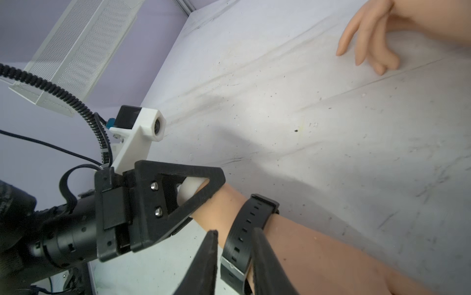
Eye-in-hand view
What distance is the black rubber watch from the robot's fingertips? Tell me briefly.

That's about 0.049 meters.

